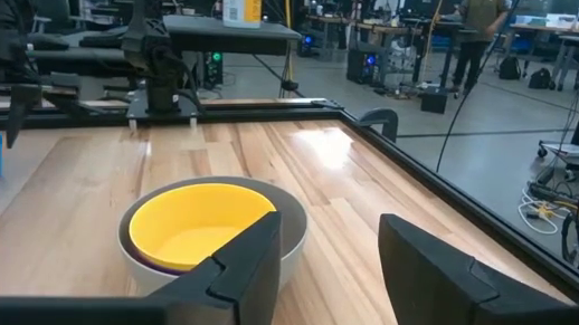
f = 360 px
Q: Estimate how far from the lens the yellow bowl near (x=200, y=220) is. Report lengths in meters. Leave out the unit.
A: 0.37
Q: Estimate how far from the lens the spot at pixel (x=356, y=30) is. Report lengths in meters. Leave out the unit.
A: 4.76
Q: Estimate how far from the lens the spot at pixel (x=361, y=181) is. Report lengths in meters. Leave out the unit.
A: 0.53
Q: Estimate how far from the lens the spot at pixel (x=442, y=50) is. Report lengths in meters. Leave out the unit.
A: 4.63
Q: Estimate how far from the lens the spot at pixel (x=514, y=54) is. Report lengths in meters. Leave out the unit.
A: 5.30
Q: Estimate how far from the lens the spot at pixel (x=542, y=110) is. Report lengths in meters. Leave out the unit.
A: 4.54
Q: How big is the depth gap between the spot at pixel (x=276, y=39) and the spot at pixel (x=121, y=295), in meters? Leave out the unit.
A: 0.76
